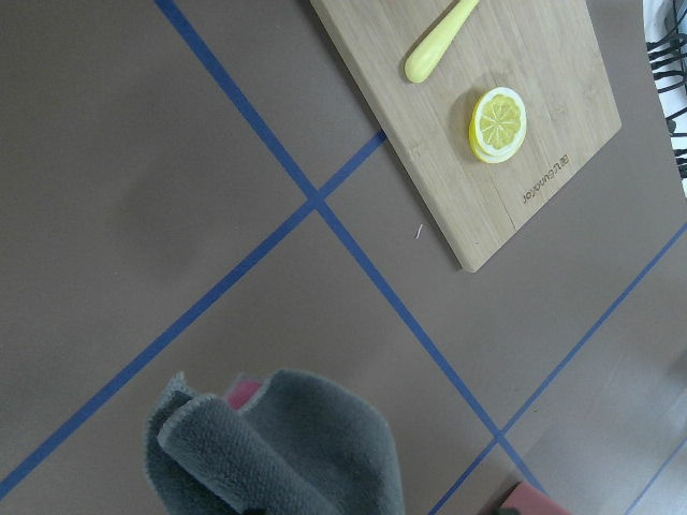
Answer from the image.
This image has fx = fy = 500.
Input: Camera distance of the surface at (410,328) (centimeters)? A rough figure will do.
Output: 50
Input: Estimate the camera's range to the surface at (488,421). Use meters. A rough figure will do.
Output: 0.59
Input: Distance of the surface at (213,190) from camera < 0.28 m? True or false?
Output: false
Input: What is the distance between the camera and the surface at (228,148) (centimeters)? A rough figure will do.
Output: 37
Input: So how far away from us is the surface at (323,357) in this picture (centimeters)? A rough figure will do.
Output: 46
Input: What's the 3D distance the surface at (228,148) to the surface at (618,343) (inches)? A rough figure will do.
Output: 23
